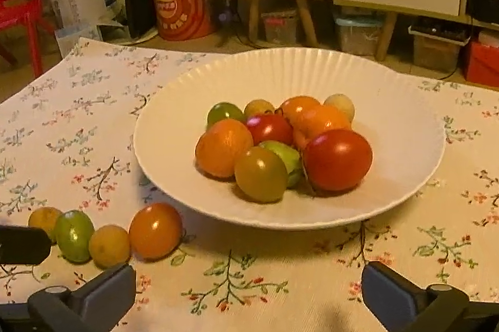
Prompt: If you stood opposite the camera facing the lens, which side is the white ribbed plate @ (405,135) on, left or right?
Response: Left.

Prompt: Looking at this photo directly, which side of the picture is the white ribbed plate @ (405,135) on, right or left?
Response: Right.

